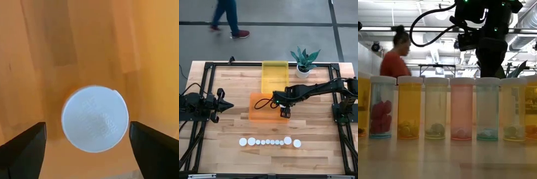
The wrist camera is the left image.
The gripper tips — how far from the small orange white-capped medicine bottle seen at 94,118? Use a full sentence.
The gap from the gripper tips to the small orange white-capped medicine bottle seen at 94,118 is around 0.7 cm.
